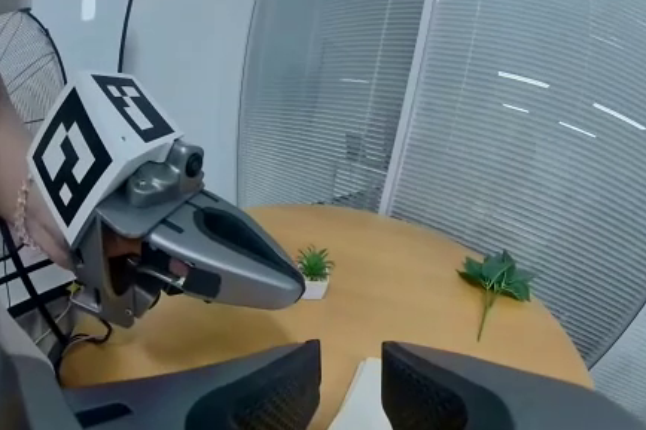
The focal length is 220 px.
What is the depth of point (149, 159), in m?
0.106
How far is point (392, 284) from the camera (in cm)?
47.8
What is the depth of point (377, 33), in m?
0.752
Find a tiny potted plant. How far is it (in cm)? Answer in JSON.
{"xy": [313, 261], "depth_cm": 37.8}
